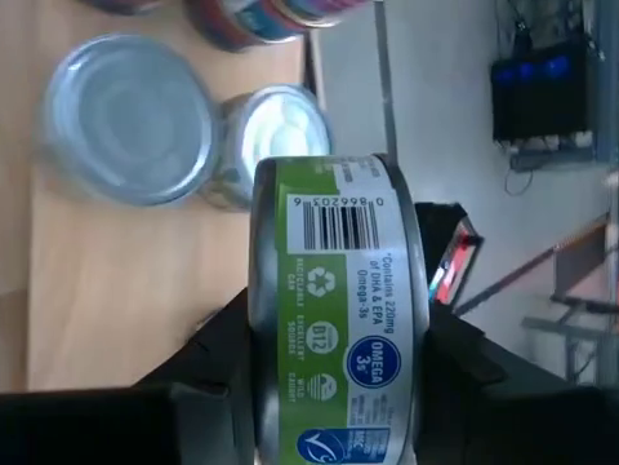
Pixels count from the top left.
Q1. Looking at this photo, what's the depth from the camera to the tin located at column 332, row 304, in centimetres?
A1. 7.7

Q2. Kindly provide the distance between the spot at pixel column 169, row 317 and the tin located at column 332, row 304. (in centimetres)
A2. 24.6

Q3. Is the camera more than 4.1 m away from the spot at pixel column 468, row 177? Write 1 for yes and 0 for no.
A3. 0

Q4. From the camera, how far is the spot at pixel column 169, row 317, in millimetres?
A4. 295

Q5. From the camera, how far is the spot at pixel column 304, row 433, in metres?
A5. 0.079

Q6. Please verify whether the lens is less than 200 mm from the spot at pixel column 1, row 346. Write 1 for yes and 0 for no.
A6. 0

